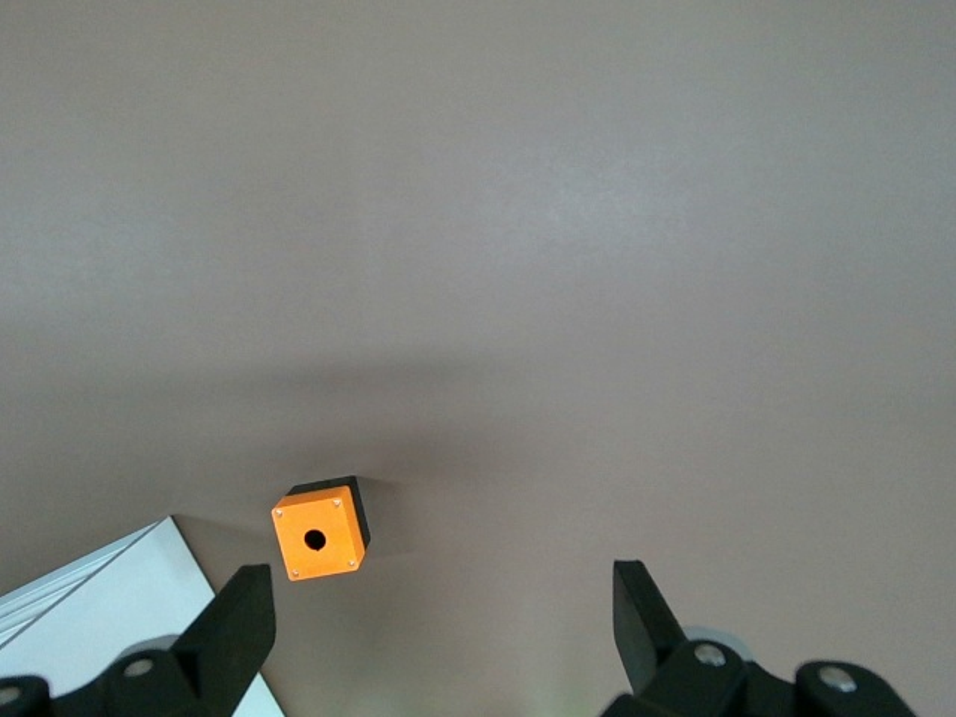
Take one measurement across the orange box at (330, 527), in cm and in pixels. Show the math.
Actual size ~ 8.8 cm
Edge pixels: (277, 538), (365, 520)
Size in the image = sqrt((365 - 277)**2 + (538 - 520)**2) = 90 px
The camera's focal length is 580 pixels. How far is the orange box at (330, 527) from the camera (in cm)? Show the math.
Distance from the camera = focal length * actual size / size in the image = 580 * 8.8 / 90 = 56.7 cm
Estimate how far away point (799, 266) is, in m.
0.58
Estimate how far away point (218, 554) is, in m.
0.64
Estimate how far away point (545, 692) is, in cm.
65.7
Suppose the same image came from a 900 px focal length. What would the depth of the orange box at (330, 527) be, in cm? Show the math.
Distance from the camera = focal length * actual size / size in the image = 900 * 8.8 / 90 = 88.0 cm
